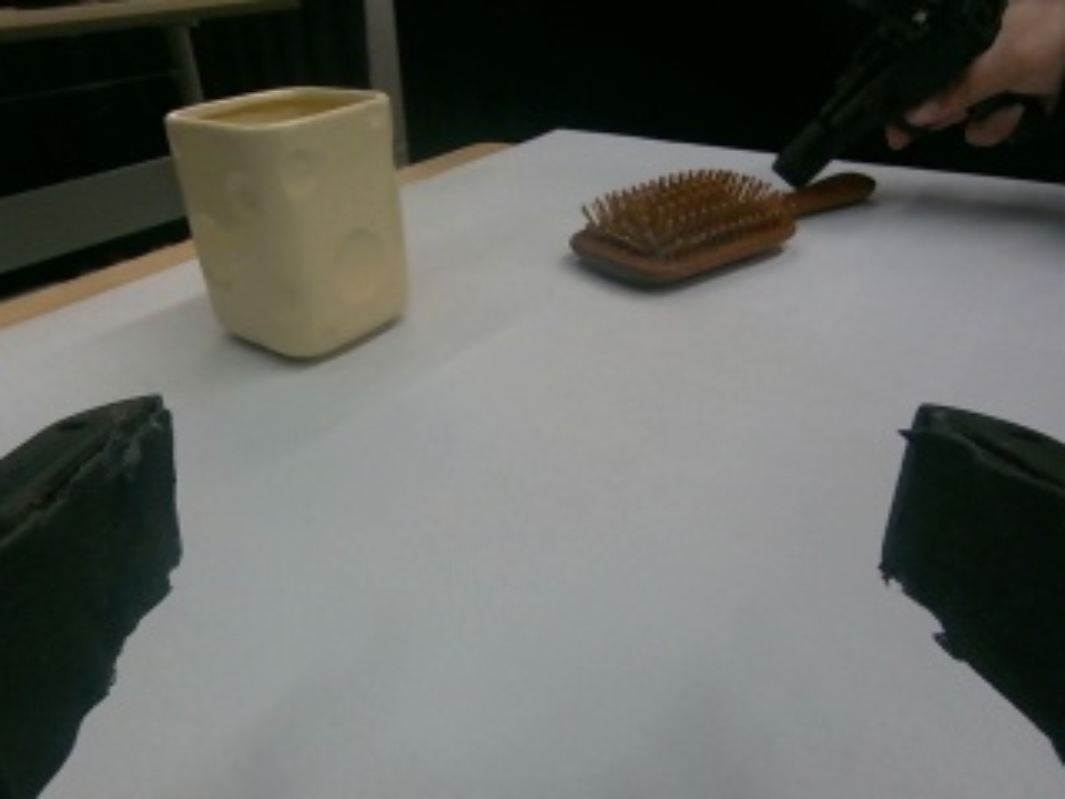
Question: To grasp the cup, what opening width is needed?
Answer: about 0.097 m

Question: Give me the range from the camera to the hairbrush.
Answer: about 0.408 m

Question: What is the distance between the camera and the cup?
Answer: about 0.291 m

